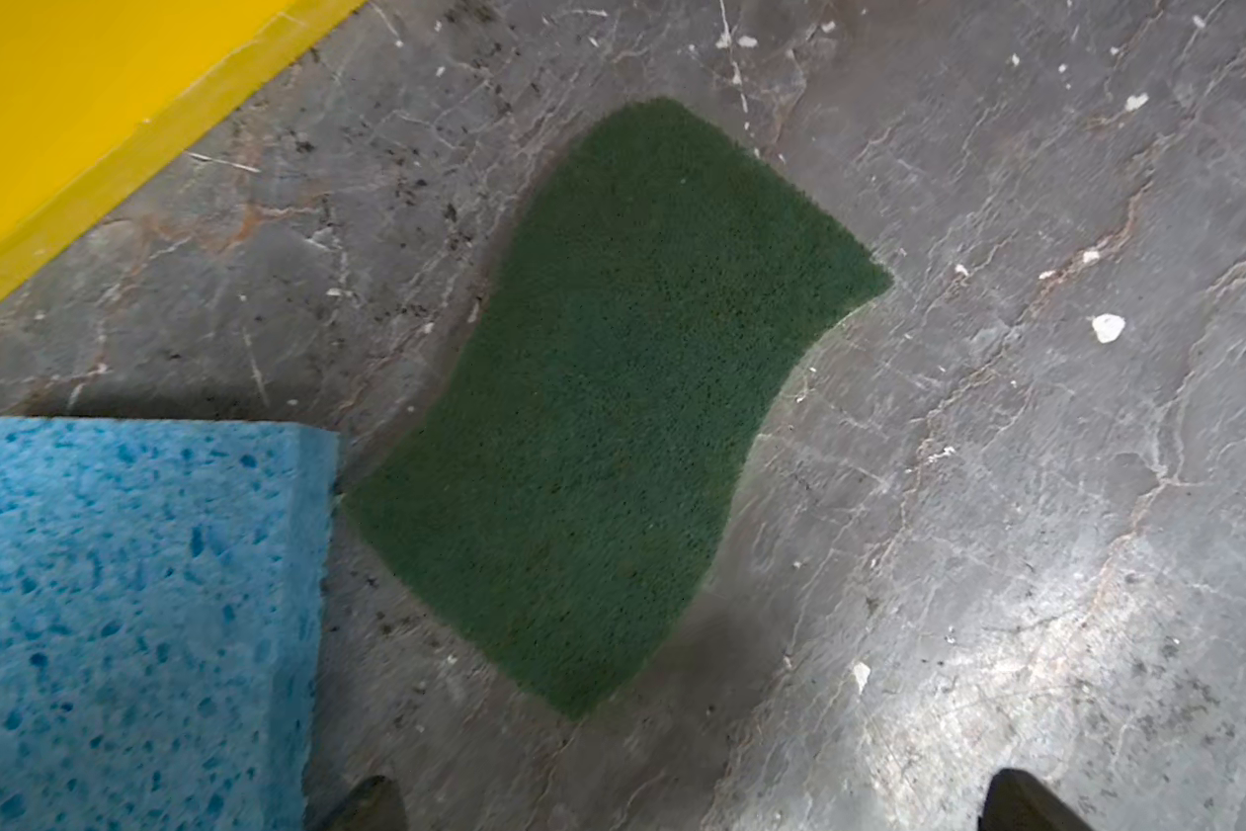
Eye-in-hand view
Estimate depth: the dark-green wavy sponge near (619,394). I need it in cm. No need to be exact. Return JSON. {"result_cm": 14}
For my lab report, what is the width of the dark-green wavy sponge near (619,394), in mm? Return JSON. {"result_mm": 63}
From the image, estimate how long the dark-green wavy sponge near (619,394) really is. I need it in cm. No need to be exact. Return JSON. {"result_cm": 11}
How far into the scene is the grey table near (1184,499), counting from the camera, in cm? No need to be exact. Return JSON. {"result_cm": 16}
